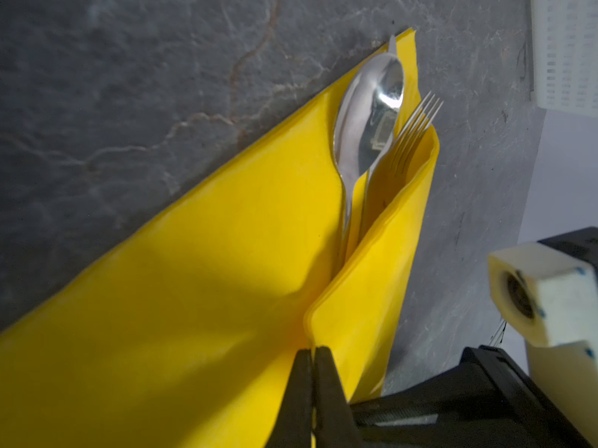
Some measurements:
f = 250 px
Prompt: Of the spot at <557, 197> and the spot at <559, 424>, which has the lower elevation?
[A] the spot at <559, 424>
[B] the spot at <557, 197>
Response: [B]

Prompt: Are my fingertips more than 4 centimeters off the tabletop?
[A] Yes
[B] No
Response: [B]

